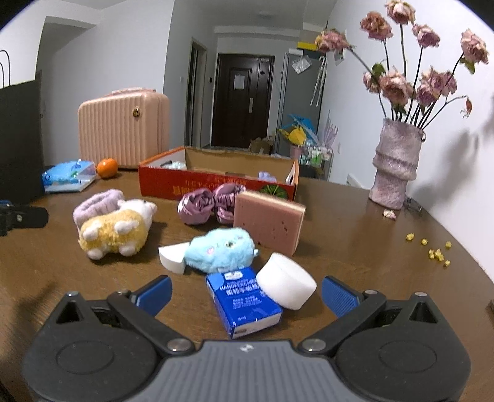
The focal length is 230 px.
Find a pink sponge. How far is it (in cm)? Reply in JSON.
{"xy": [271, 219], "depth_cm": 32.1}
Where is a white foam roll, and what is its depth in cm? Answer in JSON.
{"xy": [285, 282], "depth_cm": 21.5}
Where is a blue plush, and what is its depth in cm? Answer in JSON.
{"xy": [223, 250], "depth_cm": 26.6}
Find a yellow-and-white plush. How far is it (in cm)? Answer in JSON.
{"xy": [122, 231], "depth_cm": 26.1}
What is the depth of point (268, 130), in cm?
460.0
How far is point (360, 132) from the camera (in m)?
1.335
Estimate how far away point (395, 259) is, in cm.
34.1
